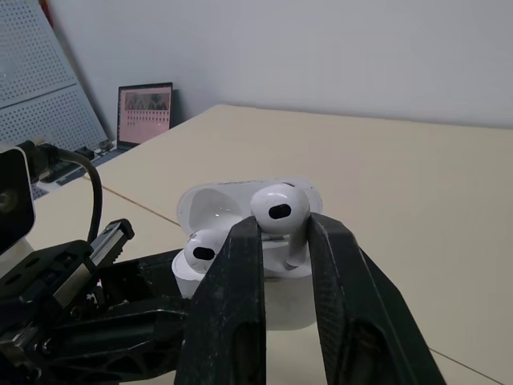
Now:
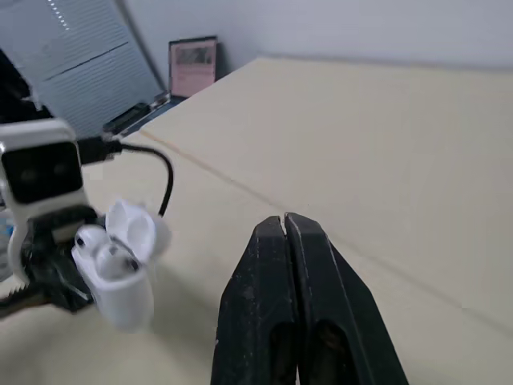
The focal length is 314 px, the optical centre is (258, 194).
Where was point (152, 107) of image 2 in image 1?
[96, 154]
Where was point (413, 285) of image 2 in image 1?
[444, 363]
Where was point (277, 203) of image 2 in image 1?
hidden
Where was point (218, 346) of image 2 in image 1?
on the gripper
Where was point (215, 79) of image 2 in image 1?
[169, 127]
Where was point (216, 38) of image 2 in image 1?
[171, 84]
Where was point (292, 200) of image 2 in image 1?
hidden
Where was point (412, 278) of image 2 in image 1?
[441, 354]
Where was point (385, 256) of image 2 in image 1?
hidden
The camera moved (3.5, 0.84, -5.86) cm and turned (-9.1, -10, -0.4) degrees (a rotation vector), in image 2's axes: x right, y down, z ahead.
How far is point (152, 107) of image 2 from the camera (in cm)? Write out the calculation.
Same point in image 1: (96, 154)
Lens distortion: small
Without the rotation = (96, 154) rotated by (9.1, 10, 0.4) degrees = (157, 106)
Shift in x = 157 - 152 = 5 px, too small to triangulate
Estimated depth ≈ 122.9 cm
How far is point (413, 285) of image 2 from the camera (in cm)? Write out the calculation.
Same point in image 1: (444, 363)
Lens distortion: small
Without the rotation = (444, 363) rotated by (9.1, 10, 0.4) degrees = (508, 321)
Shift in x = 508 - 413 = 95 px
Pixels from centre = 508 - 258 = 250 px
Depth = (focal length * move right - pixels from centre * move ahead) / shift = (314 * 3.5 - 250 * (-5.86)) / 95 = (1099 - (-1465)) / 95 = 2564 / 95 = 27.0 cm
